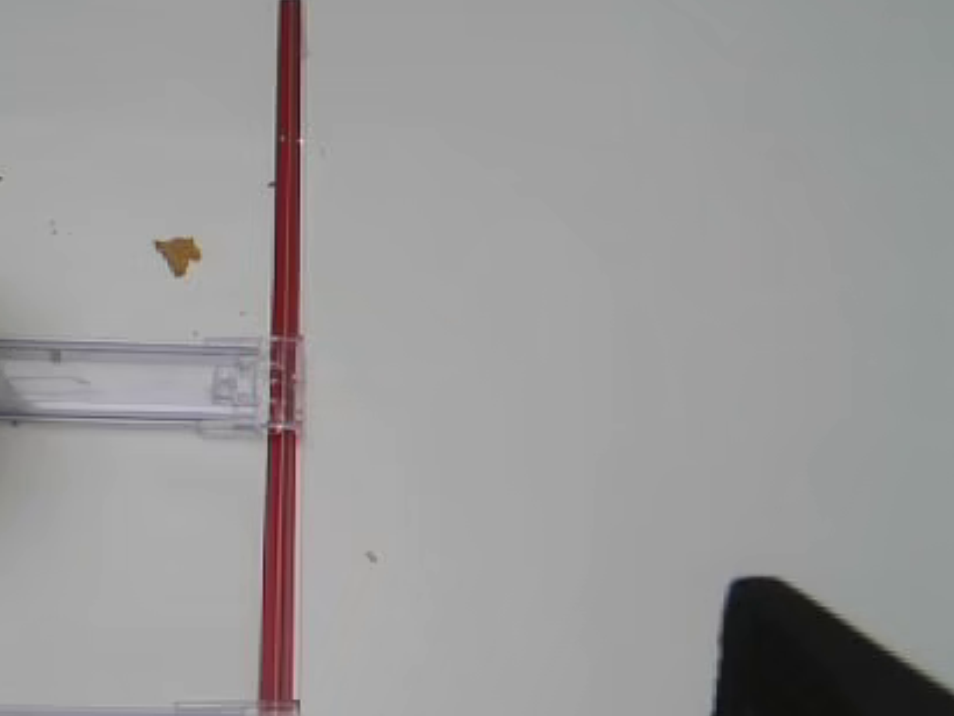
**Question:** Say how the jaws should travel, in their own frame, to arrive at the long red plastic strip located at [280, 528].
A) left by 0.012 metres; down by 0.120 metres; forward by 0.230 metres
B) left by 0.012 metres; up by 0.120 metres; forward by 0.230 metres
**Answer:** A) left by 0.012 metres; down by 0.120 metres; forward by 0.230 metres

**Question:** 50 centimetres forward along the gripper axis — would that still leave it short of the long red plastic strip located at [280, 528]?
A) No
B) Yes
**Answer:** A) No

